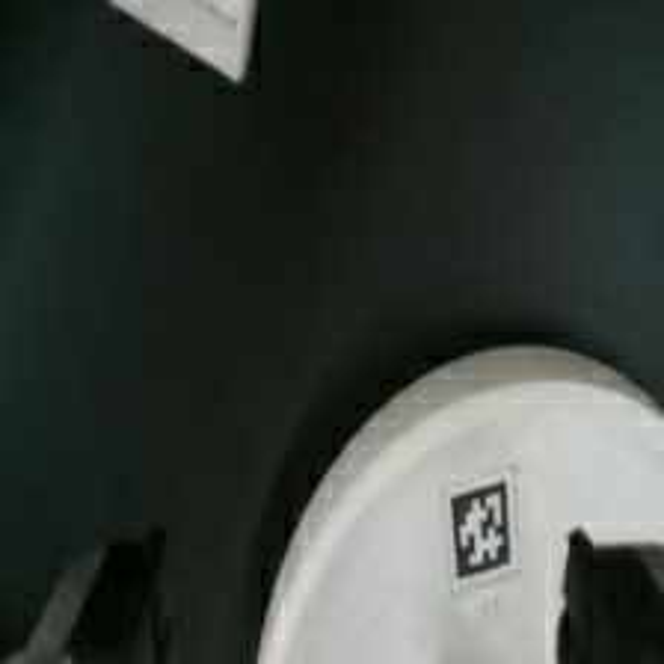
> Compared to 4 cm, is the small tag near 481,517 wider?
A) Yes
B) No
B
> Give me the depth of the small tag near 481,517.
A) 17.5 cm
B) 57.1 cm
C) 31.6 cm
A
